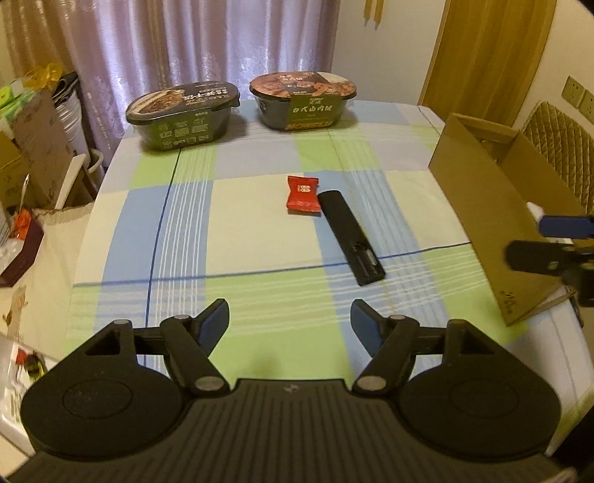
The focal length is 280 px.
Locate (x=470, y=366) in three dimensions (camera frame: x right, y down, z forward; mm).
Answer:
(49, 34, 61)

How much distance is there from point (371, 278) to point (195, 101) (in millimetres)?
396

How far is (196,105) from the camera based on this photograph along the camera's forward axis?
403 mm

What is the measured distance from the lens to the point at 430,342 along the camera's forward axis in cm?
8.4

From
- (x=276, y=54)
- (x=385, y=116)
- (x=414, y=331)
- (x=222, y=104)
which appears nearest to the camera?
(x=414, y=331)

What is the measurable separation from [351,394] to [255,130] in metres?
0.51

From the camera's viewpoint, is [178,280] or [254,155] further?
[254,155]

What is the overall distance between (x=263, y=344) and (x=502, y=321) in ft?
1.08

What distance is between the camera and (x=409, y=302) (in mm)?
320

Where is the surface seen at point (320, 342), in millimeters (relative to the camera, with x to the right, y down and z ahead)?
(25, 100, 272)

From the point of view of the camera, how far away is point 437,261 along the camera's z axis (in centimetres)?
36.5

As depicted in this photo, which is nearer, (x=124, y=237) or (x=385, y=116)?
(x=124, y=237)

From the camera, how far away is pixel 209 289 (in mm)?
296

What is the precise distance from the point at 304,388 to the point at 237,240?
289 millimetres

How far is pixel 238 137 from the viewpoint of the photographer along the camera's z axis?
1.561ft

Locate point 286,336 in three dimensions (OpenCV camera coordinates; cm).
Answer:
(-1.0, 9.3, 27.1)

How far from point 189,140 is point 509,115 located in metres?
1.11

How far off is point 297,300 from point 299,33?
4.697 feet

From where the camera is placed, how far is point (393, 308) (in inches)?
12.26

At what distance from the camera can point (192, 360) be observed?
7.0cm

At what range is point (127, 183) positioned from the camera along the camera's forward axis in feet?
1.28

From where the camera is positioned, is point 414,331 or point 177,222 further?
point 177,222

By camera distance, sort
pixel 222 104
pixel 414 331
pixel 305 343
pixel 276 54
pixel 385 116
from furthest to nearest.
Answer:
1. pixel 276 54
2. pixel 385 116
3. pixel 222 104
4. pixel 305 343
5. pixel 414 331
